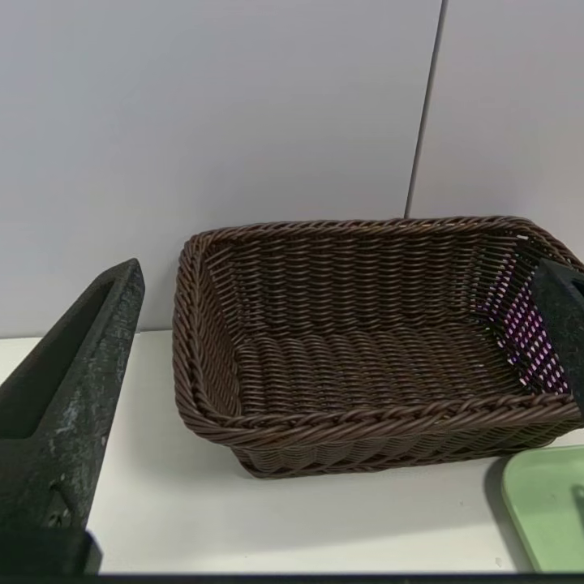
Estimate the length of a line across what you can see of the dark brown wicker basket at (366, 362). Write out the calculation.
Actual size ≈ 18.9 cm
Edges: (377, 221), (384, 468)
Size in pixels = sqrt((384 - 377)^2 + (468 - 221)^2) = 247 px
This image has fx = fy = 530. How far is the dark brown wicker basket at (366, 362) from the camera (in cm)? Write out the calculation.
Distance = focal length * actual size / size in pixels = 530 * 18.9 / 247 = 40.6 cm
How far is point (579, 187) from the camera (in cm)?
44.0
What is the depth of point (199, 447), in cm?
38.4
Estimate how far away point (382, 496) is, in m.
0.35
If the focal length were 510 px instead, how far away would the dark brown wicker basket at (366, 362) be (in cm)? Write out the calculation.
Distance = focal length * actual size / size in pixels = 510 * 18.9 / 247 = 39.0 cm
